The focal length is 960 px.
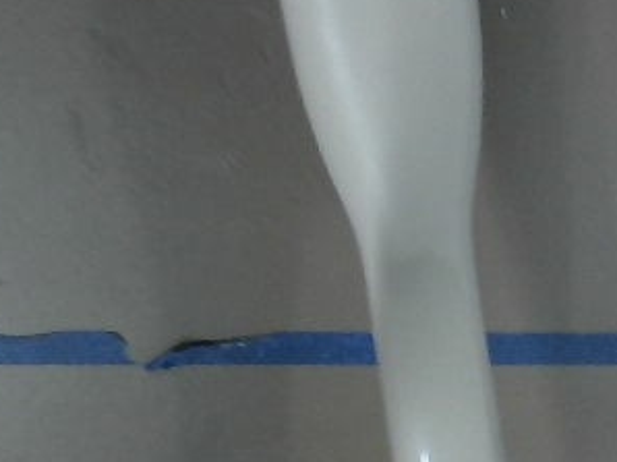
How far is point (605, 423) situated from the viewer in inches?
10.66

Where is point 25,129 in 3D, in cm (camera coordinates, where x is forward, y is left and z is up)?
(24.7, 7.1, 2.5)

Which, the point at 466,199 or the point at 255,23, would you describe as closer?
the point at 466,199

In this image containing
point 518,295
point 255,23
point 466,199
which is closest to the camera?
point 466,199

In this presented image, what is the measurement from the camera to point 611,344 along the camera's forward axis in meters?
0.263

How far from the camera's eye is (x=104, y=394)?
0.269 metres

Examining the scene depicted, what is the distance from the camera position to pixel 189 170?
24.9cm

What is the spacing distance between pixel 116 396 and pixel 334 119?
117 mm

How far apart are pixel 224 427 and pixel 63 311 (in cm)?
5.5

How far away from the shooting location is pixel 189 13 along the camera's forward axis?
238mm

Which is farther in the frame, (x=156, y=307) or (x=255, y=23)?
(x=156, y=307)

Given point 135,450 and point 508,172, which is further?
point 135,450

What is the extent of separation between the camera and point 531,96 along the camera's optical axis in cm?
24.2

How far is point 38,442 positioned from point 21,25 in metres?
0.114

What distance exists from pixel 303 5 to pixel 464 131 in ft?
0.134

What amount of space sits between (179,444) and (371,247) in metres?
0.106

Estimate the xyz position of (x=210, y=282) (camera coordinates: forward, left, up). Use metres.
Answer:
(0.259, 0.026, -0.014)

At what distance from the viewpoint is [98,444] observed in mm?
273

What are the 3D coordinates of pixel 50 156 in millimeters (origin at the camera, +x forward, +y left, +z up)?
(249, 65, 19)

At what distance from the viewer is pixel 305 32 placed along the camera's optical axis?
19.0 centimetres

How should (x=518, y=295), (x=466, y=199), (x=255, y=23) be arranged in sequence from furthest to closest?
(x=518, y=295) > (x=255, y=23) > (x=466, y=199)

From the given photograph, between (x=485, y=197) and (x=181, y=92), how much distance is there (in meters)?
0.083

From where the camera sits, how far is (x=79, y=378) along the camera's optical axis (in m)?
0.267
